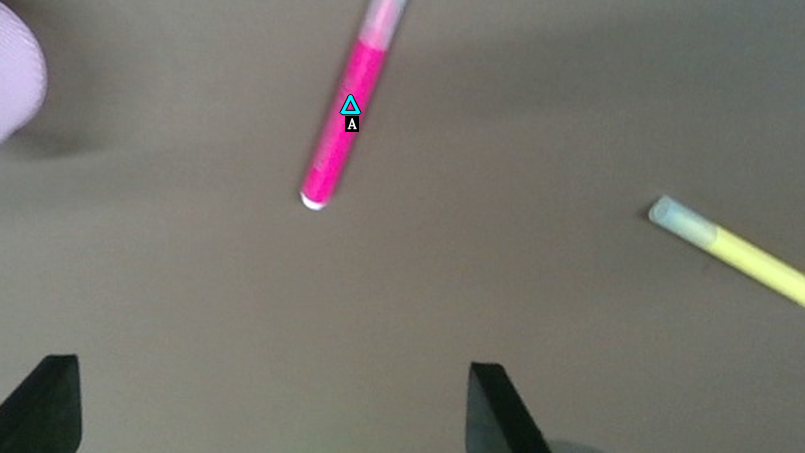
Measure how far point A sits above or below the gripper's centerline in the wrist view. 7.2 cm up
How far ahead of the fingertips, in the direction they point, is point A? 18.2 cm
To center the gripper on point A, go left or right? right
